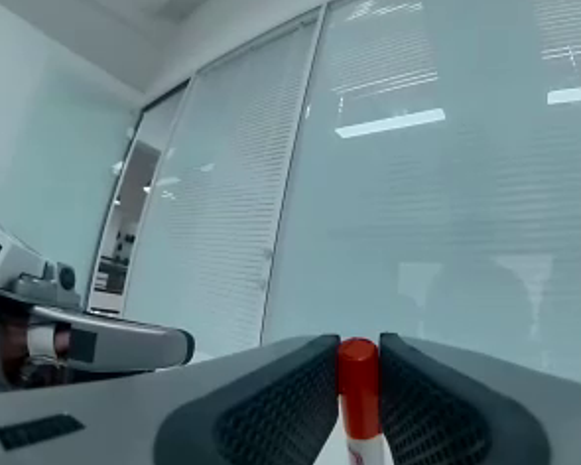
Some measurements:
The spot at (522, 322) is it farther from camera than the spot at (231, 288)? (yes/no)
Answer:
no
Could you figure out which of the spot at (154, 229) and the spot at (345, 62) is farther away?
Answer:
the spot at (154, 229)
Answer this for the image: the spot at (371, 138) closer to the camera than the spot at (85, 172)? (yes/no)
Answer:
yes
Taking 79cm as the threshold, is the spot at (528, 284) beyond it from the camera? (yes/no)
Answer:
no
